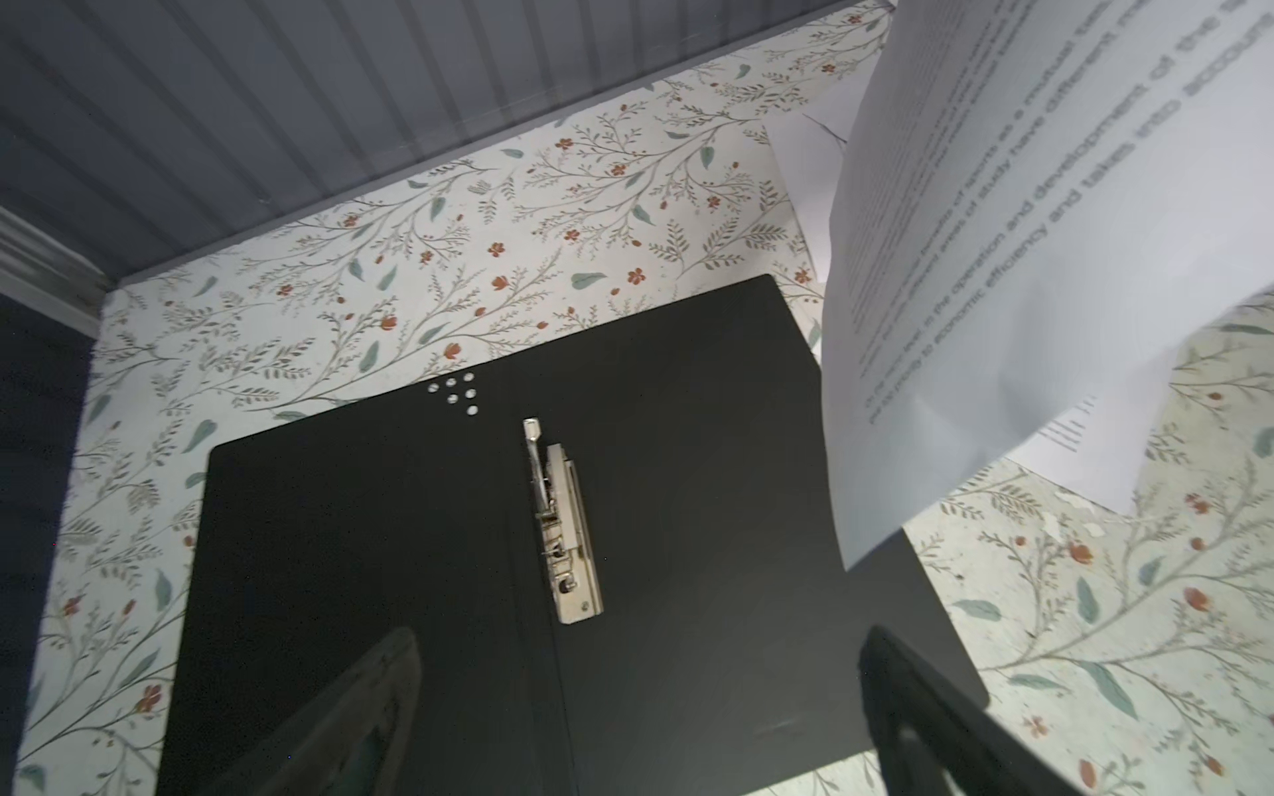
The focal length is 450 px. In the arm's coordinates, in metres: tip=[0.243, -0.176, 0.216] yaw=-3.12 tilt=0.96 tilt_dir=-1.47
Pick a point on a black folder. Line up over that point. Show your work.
Black folder: pixel (369, 526)
Where the gripper would land: (673, 654)
Offset right in the picture ≈ -0.219 m
Offset up in the picture ≈ 0.080 m
Picture right, in the arm's axes = (cos(yaw), sin(yaw)) = (cos(-3.12), sin(-3.12)) = (-1.000, -0.022)
Picture up, in the arm's axes = (-sin(yaw), cos(yaw)) = (0.022, -1.000)
Move = offset right × picture right + offset up × picture up = -0.219 × (-1.000, -0.022) + 0.080 × (0.022, -1.000) = (0.221, -0.075) m
Goal = tip + move = (0.243, -0.176) + (0.221, -0.075) = (0.464, -0.251) m
Distance to move = √(0.221² + (-0.075)²) = 0.233 m
Lined up already (within 0.02 m)? 0.233 ≥ 0.02, so no
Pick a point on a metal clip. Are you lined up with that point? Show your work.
Metal clip: pixel (559, 507)
Where the gripper would land: (673, 654)
Offset right in the picture ≈ -0.075 m
Offset up in the picture ≈ 0.086 m
Picture right, in the arm's axes = (cos(yaw), sin(yaw)) = (cos(-3.12), sin(-3.12)) = (-1.000, -0.022)
Picture up, in the arm's axes = (-sin(yaw), cos(yaw)) = (0.022, -1.000)
Move = offset right × picture right + offset up × picture up = -0.075 × (-1.000, -0.022) + 0.086 × (0.022, -1.000) = (0.077, -0.084) m
Goal = tip + move = (0.243, -0.176) + (0.077, -0.084) = (0.320, -0.260) m
Distance to move = √(0.077² + (-0.084)²) = 0.114 m
Lined up (within 0.02 m)? 0.114 ≥ 0.02, so no
